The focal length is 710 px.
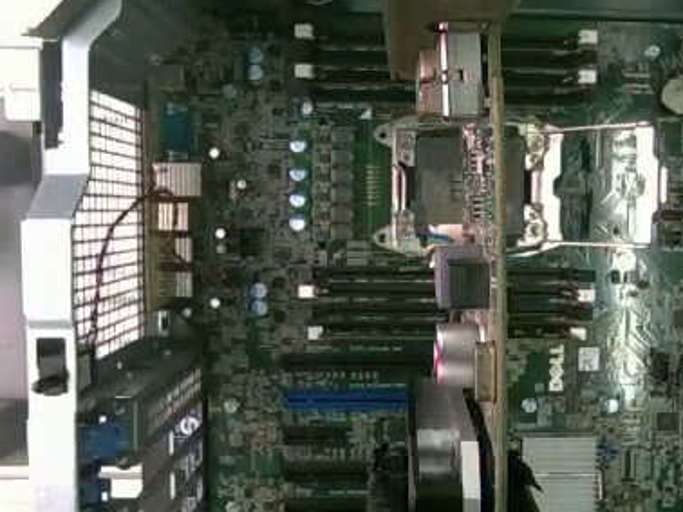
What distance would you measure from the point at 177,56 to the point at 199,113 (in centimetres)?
3.1

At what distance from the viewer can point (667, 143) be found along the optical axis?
37.0 centimetres

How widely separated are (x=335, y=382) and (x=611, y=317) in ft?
0.512

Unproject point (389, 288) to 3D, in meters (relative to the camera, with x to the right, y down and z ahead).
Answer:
(0.027, 0.018, 0.385)

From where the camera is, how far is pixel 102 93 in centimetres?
30.6

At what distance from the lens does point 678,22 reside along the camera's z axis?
365 mm

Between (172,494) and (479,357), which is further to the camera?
(172,494)

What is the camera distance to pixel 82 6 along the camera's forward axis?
254 mm

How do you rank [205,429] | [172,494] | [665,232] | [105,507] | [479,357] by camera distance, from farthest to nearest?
[205,429], [665,232], [172,494], [105,507], [479,357]

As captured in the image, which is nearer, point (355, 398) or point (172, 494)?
point (172, 494)

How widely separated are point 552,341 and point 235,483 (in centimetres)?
19.2

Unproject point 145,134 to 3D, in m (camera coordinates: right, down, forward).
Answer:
(-0.095, -0.059, 0.359)

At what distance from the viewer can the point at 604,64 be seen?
1.215 feet

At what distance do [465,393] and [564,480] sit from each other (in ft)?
0.922

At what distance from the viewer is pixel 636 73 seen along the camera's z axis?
1.213 feet

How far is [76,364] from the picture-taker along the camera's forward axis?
0.823 ft

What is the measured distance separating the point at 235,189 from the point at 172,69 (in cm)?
6.7

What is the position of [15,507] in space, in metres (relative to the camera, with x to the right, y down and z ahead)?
(-0.187, 0.146, 0.430)

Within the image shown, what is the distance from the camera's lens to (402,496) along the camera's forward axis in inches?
4.92

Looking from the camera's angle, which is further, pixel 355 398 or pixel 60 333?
pixel 355 398

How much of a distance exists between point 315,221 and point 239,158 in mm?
53

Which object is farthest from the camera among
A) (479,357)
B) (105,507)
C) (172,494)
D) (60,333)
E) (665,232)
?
(665,232)

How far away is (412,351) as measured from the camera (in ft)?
1.265
